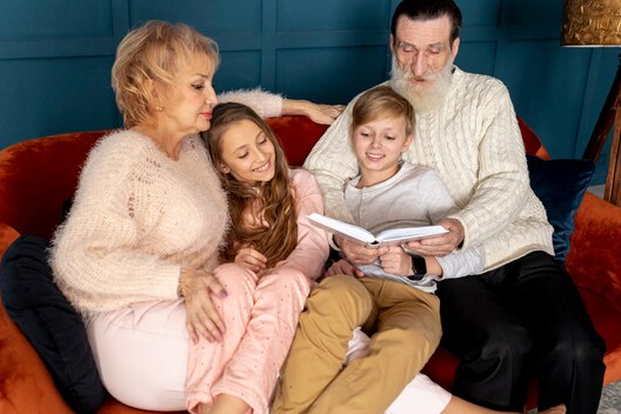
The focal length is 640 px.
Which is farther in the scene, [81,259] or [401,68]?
[401,68]

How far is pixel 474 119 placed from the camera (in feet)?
6.88

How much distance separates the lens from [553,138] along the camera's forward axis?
429cm

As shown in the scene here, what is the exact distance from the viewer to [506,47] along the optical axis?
3857 mm

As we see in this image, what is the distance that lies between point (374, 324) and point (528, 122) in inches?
113

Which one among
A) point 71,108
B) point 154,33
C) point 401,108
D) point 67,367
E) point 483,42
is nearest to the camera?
point 67,367

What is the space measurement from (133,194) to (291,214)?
0.53m

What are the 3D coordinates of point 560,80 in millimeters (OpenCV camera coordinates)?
(1611, -815, 4135)

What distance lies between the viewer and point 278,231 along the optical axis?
1.88 metres

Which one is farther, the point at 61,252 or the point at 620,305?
the point at 620,305

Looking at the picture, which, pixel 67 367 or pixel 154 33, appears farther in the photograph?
pixel 154 33

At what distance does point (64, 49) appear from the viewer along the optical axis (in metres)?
2.82

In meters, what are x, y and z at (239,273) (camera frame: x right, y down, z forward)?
(-0.17, 0.16, 1.53)

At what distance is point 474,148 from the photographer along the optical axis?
2.10 metres

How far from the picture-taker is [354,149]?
2147mm

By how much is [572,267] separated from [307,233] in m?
1.01

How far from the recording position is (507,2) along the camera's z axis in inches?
148

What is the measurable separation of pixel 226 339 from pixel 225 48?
1977 mm

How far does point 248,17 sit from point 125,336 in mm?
2068

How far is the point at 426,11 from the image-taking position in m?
2.03

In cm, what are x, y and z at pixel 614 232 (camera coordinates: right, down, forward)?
(102, 8, 215)

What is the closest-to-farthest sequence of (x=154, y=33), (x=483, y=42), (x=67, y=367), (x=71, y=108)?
(x=67, y=367), (x=154, y=33), (x=71, y=108), (x=483, y=42)

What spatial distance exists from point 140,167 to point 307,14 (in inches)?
76.6
